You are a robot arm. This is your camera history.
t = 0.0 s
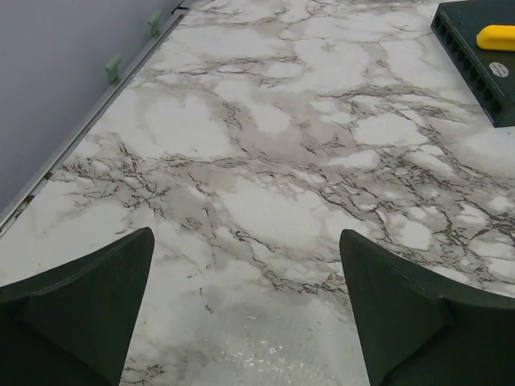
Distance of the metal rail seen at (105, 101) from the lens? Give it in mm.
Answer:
Approx. 341 mm.
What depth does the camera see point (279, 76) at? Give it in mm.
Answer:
Approx. 320 mm.
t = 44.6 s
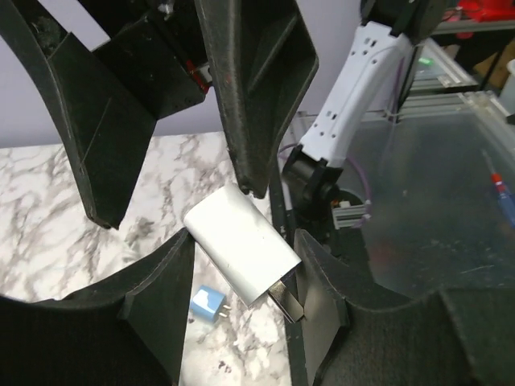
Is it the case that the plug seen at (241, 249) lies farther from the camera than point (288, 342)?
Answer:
Nope.
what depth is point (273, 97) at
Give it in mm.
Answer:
Approx. 134 mm.
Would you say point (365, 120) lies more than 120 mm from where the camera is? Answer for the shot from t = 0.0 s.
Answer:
Yep.
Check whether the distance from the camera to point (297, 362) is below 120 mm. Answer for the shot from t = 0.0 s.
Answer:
Nope.
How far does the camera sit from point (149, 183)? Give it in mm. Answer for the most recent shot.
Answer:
Approx. 665 mm.
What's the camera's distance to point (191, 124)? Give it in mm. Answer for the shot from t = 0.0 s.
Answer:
Approx. 291 mm.
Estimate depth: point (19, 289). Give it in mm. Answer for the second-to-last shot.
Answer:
Approx. 79 mm.
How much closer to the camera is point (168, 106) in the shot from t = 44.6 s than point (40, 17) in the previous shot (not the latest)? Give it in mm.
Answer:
109 mm.
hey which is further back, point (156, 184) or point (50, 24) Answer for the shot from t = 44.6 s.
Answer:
Point (156, 184).
